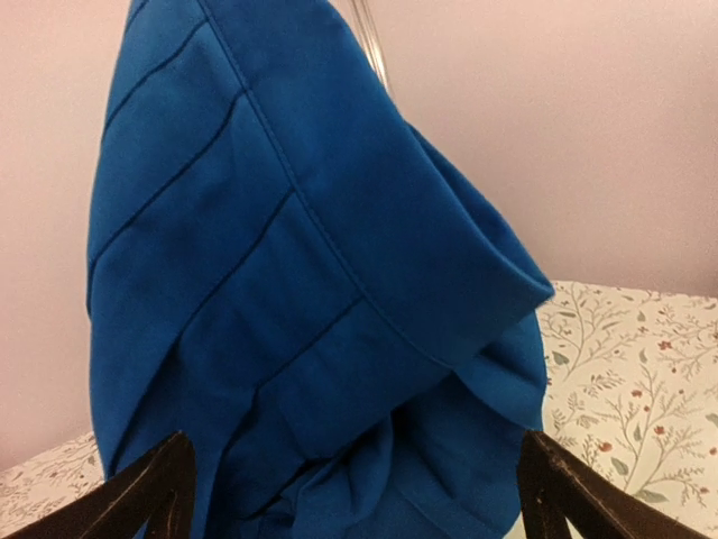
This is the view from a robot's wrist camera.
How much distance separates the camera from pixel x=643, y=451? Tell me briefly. Pixel x=643, y=451 lies at roughly 9.1 in from the camera.
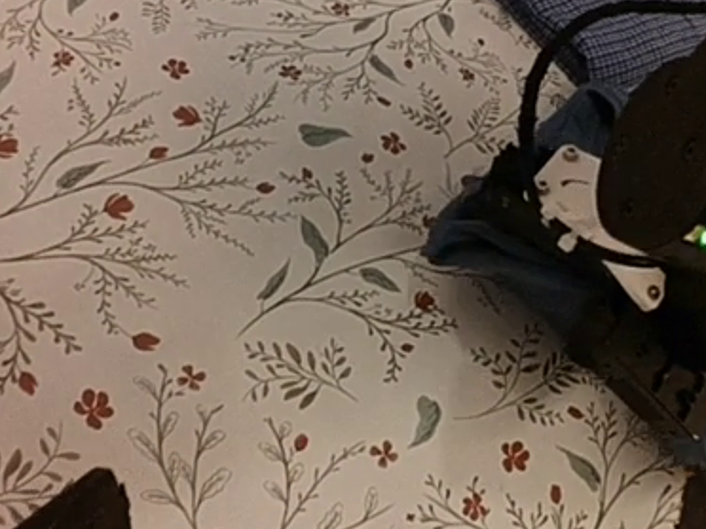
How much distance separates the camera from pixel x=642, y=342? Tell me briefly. Pixel x=642, y=342 lies at roughly 9.8 in from the camera.
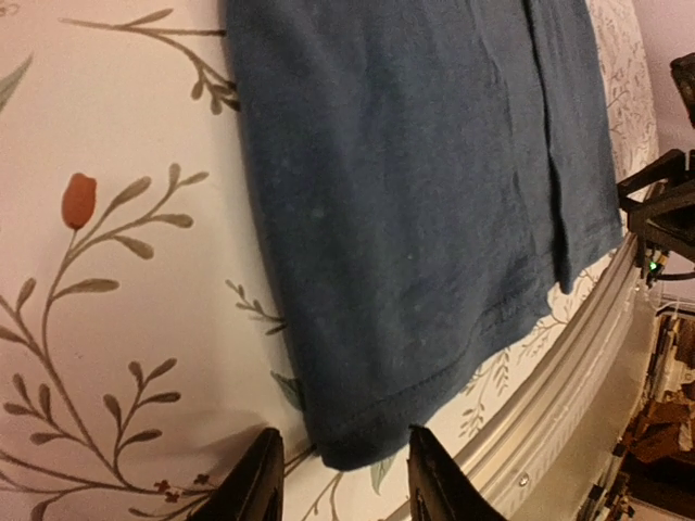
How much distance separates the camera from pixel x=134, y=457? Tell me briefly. Pixel x=134, y=457 lies at roughly 2.8 in from the camera.
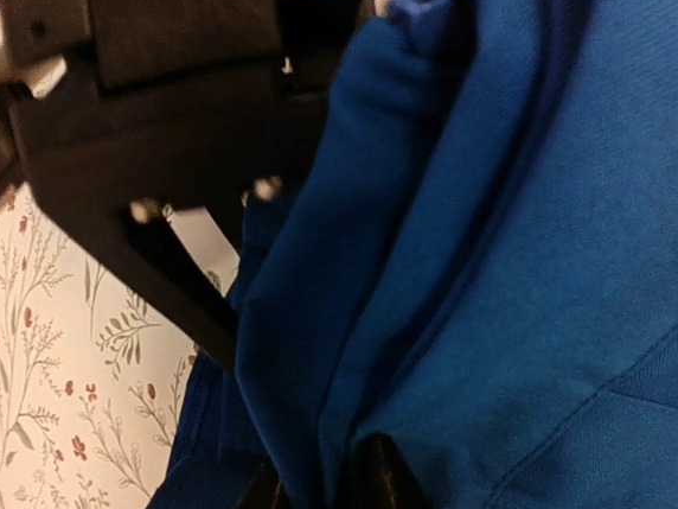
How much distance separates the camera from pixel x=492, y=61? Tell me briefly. Pixel x=492, y=61 lies at roughly 2.5 in from the camera.
